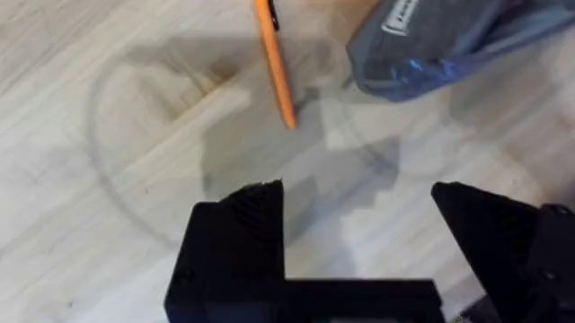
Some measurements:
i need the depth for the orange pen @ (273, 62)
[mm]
276 mm
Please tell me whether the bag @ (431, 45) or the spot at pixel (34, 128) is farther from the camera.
The spot at pixel (34, 128)
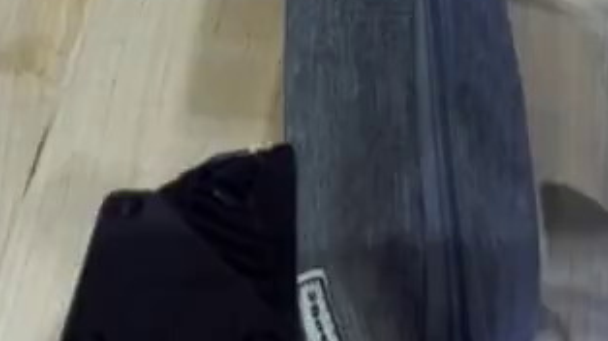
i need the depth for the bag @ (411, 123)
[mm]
202 mm
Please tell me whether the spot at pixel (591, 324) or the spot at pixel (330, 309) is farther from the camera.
The spot at pixel (591, 324)
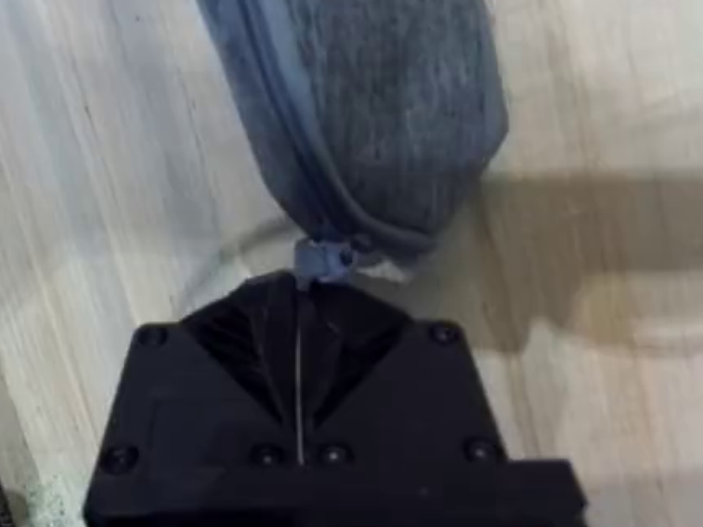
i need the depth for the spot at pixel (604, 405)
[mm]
226 mm
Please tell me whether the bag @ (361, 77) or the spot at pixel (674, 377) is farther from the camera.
The spot at pixel (674, 377)
